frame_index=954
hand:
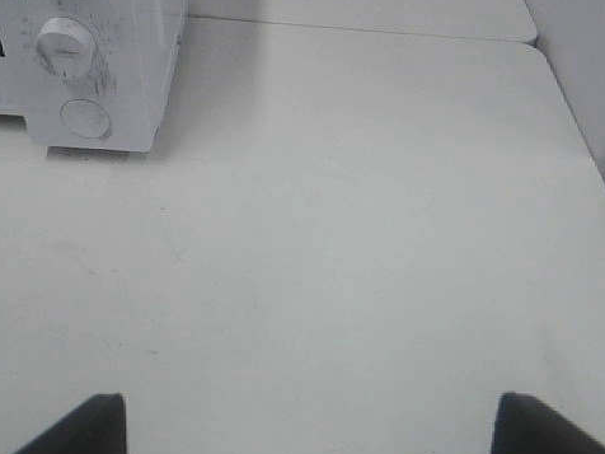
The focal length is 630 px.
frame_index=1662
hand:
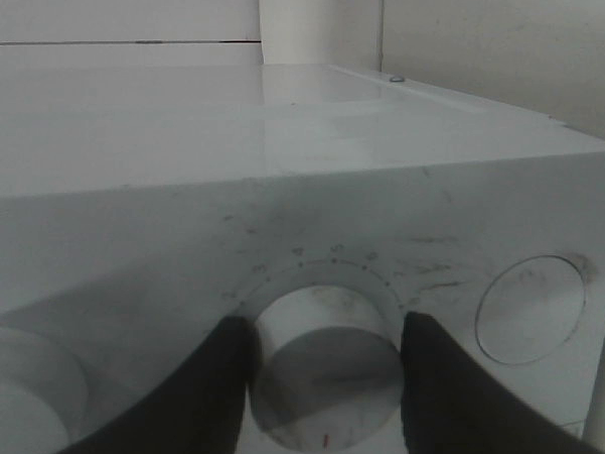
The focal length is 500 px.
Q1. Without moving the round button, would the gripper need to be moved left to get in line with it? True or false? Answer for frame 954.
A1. true

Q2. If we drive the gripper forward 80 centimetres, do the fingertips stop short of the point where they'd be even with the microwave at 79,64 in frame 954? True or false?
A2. false

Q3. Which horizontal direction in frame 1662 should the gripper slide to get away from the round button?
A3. left

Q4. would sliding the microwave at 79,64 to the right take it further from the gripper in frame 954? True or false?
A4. false

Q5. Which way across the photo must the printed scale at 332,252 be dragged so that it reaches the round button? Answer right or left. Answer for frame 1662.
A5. right

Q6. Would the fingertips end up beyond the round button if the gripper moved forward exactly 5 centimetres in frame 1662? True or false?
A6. true

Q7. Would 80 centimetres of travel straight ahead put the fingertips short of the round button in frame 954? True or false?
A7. false

